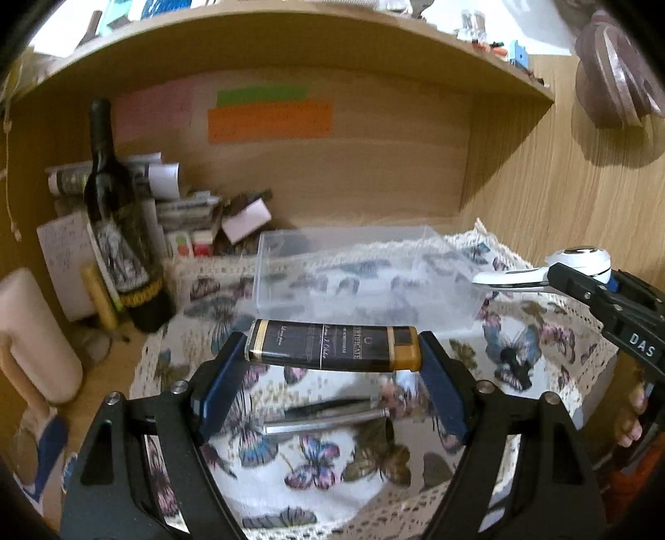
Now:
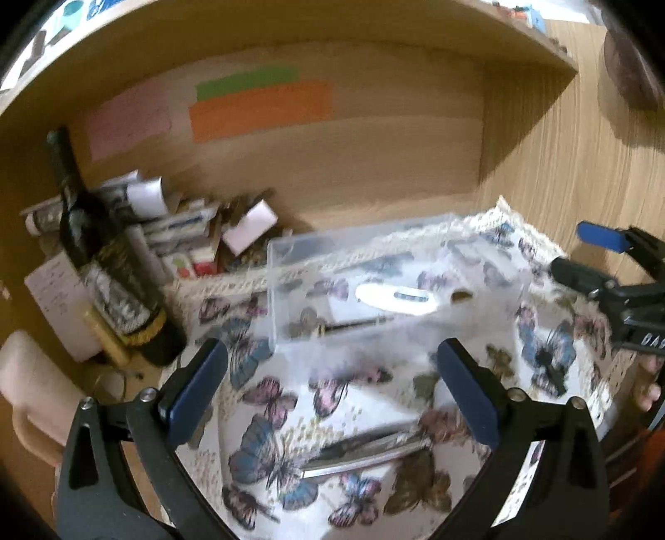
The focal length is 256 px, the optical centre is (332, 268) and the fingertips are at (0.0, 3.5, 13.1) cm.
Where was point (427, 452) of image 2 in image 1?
[384, 421]
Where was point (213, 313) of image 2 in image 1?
[203, 292]
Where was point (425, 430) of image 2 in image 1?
[385, 402]
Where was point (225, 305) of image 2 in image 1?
[215, 285]
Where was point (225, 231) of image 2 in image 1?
[225, 220]
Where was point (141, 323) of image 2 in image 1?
[139, 284]
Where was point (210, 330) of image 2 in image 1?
[198, 304]
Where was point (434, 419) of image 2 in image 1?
[394, 394]
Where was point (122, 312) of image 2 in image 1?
[125, 270]
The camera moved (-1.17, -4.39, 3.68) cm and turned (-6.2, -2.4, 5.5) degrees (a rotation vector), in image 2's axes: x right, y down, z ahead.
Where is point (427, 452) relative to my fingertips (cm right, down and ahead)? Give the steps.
Same point in image 1: (384, 421)
Lens distortion: too large to triangulate
Depth by eye ≈ 15.2 cm
Right of the camera ≈ 7.4 cm
Down from the camera ≈ 14.5 cm
Offset = (right, down, depth) - fingertips = (7.4, 14.5, 15.2) - (0.0, 3.5, 13.1) = (7.4, 11.0, 2.1) cm
Between the fingers? no
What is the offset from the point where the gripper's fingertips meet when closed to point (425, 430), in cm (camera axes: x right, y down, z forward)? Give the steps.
Same point in image 1: (385, 402)
Lens distortion: too large to triangulate
Depth by eye ≈ 17.4 cm
Right of the camera ≈ 7.8 cm
Down from the camera ≈ 13.7 cm
Offset = (right, down, depth) - fingertips = (7.8, 13.7, 17.4) - (0.0, 3.5, 13.1) = (7.8, 10.2, 4.3) cm
Between the fingers? no
